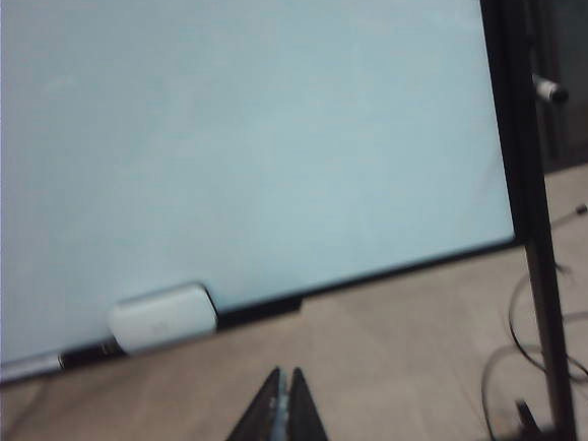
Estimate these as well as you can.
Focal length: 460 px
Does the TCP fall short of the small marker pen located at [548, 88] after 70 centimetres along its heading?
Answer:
Nope
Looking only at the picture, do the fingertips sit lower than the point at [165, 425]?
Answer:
Nope
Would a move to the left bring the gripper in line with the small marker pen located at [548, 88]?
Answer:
Nope
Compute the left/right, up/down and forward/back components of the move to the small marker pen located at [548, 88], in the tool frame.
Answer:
Right 21.3 centimetres, down 6.6 centimetres and forward 38.2 centimetres
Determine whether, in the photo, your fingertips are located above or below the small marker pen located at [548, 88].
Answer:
Below
